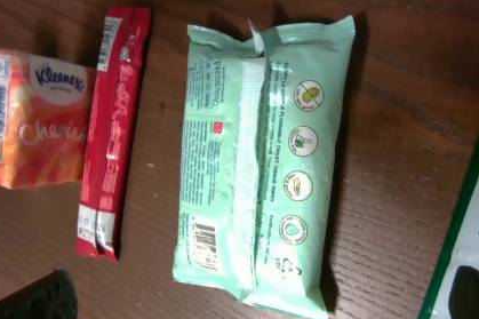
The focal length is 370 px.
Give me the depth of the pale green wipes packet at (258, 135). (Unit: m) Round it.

0.16

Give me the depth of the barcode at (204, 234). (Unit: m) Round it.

0.18

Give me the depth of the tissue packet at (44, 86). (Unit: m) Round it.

0.20

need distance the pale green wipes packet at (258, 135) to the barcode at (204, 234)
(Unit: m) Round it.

0.06

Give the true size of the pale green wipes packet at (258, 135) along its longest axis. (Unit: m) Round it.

0.13

